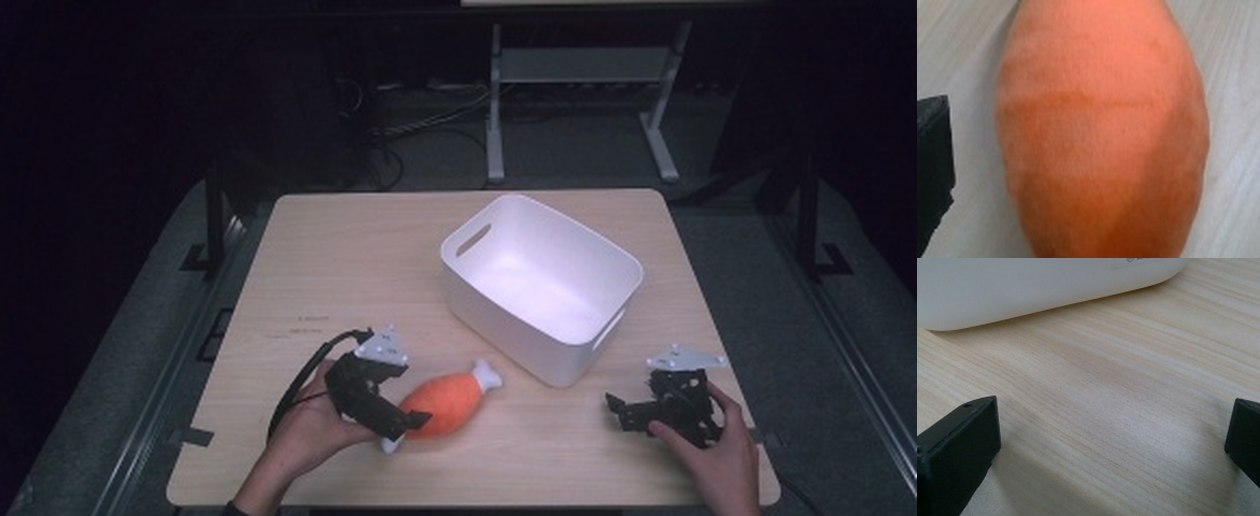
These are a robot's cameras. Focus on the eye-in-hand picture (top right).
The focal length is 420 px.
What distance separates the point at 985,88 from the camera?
18.2cm

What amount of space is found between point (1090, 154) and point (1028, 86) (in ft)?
0.105

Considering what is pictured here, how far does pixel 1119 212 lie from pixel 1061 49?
55 mm

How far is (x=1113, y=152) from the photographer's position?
5.09 inches

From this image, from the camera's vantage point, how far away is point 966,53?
186 mm

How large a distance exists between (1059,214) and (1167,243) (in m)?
0.035

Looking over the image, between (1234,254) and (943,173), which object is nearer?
(943,173)

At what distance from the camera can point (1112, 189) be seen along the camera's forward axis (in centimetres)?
12.8

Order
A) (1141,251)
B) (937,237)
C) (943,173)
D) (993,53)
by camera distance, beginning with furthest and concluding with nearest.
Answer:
(993,53) > (937,237) > (1141,251) > (943,173)

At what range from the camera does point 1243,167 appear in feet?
0.610

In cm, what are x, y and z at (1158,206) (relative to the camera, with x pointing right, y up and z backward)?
(2.1, -2.3, -13.0)

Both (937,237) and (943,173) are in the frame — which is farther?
(937,237)

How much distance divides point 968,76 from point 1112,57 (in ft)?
0.251

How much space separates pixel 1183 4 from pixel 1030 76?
10.2 centimetres

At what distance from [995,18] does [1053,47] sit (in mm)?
65

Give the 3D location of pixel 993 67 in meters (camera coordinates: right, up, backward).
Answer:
(-0.042, 0.028, -0.186)

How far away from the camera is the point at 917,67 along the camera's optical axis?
7.15 inches

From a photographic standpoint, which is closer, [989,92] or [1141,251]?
[1141,251]

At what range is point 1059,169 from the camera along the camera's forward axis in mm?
131

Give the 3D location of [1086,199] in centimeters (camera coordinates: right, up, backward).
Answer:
(-0.1, -2.1, -12.8)

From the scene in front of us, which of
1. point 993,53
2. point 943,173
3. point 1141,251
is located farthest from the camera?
point 993,53

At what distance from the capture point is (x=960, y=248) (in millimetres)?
165

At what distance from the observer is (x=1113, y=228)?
0.417ft
